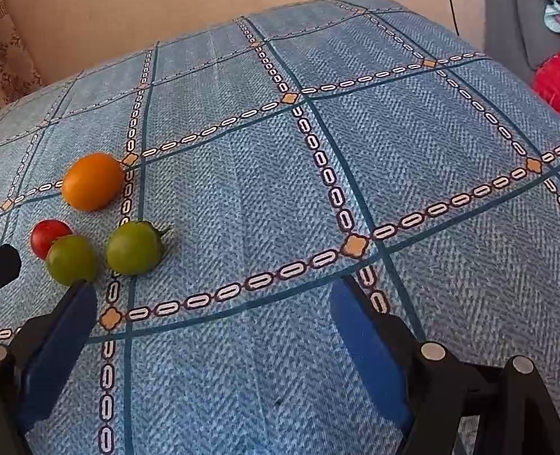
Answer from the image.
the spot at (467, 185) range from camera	0.170 m
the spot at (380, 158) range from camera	0.193 m
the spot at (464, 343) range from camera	0.121 m
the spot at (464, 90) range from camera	0.221 m
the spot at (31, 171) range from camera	0.253 m
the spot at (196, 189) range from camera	0.207 m
